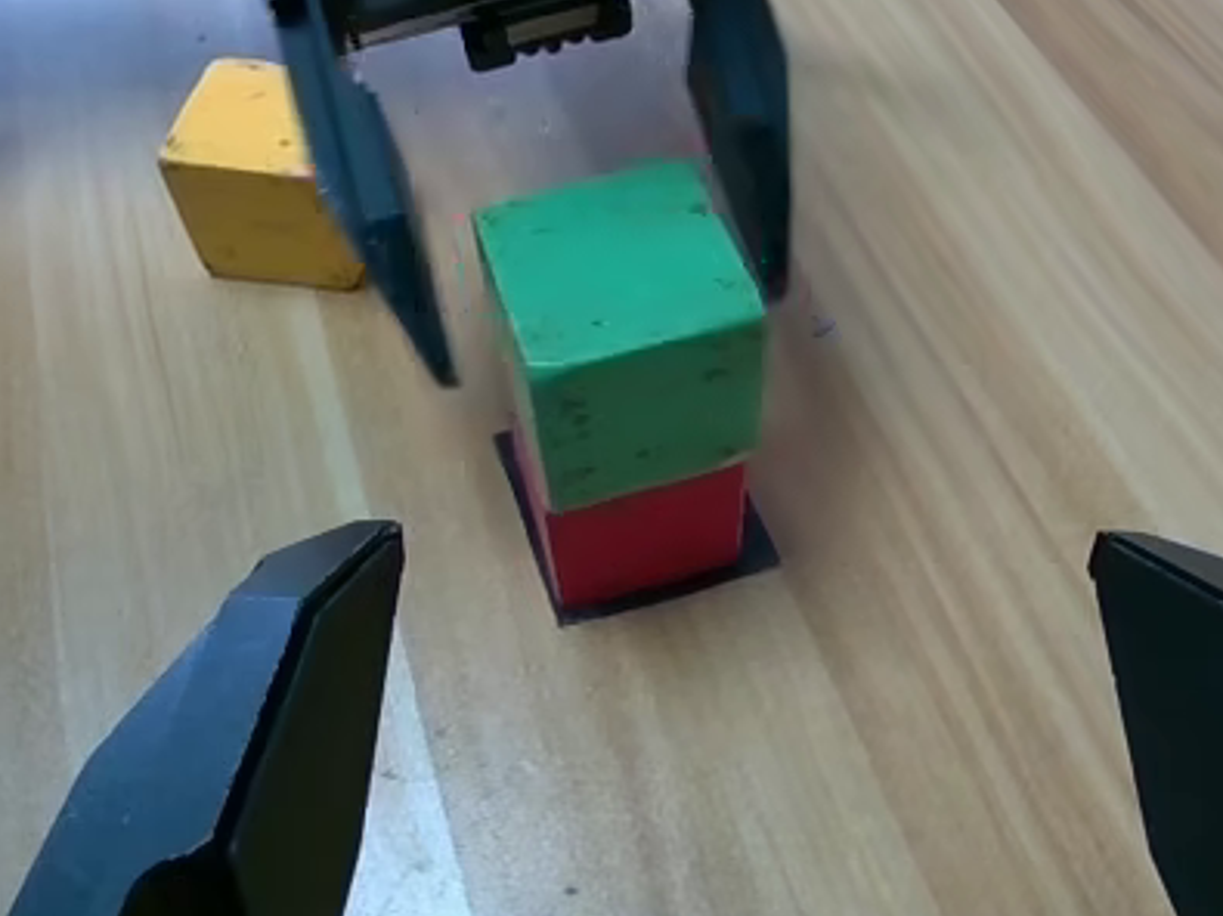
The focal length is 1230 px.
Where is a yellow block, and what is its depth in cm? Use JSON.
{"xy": [239, 177], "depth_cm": 28.2}
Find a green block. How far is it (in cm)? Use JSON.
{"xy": [633, 311], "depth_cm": 19.9}
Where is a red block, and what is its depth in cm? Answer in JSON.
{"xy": [651, 540], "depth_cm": 24.3}
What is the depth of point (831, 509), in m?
0.27
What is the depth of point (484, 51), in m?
0.26
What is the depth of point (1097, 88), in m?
0.34
